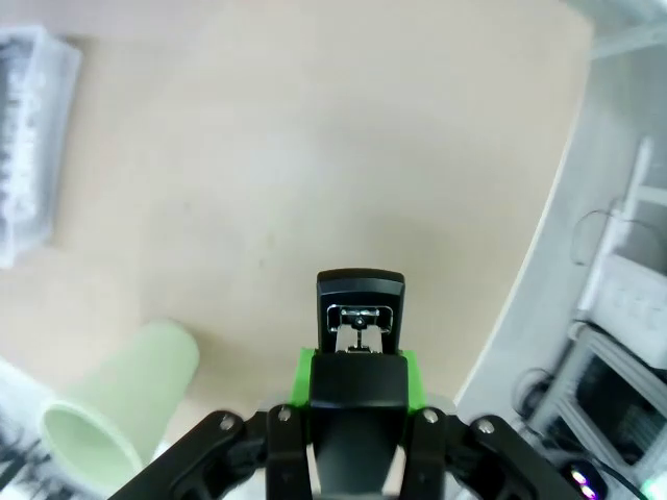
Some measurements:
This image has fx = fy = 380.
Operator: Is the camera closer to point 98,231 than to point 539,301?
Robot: yes
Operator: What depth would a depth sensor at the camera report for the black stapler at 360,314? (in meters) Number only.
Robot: 0.129
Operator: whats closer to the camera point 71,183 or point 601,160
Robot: point 71,183
